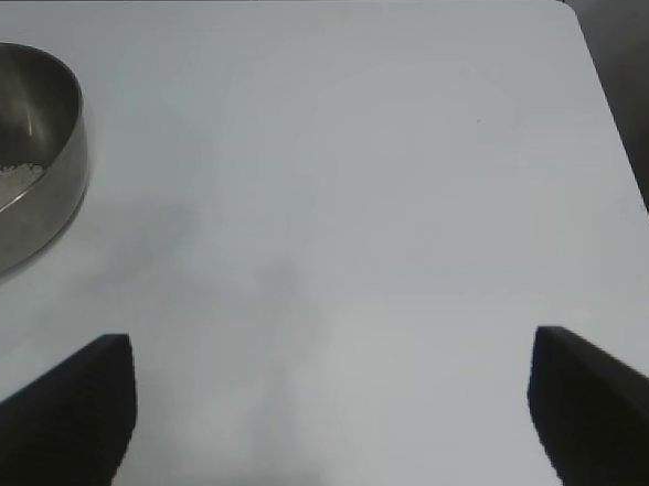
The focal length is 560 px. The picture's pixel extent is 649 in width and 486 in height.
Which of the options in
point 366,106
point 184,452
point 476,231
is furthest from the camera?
point 366,106

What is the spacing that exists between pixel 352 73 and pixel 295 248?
0.763 feet

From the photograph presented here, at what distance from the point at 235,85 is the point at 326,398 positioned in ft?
1.092

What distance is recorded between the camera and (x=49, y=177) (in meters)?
0.372

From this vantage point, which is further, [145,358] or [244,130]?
[244,130]

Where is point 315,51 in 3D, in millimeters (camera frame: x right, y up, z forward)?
(-10, 202, 590)

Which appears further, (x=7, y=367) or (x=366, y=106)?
(x=366, y=106)

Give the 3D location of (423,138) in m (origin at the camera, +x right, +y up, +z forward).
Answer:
(0.088, 0.094, 0.502)

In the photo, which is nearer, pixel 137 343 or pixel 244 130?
pixel 137 343

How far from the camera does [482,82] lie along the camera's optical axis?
0.555 meters

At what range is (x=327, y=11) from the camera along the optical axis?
64.1 centimetres

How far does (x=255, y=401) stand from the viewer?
1.136 ft

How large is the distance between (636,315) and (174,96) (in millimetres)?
427

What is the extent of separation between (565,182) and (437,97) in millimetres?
146

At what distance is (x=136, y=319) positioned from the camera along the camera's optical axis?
0.381m

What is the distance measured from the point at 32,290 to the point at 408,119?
13.35 inches

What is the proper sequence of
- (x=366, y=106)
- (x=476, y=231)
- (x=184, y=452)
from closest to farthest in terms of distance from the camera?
(x=184, y=452) < (x=476, y=231) < (x=366, y=106)

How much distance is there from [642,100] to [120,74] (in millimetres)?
662

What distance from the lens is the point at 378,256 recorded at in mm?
418

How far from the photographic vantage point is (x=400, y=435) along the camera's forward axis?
33.5cm

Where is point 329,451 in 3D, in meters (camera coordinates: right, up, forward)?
(0.003, -0.119, 0.328)

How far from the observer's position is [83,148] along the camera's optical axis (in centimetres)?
42.3

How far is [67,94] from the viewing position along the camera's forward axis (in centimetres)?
44.3
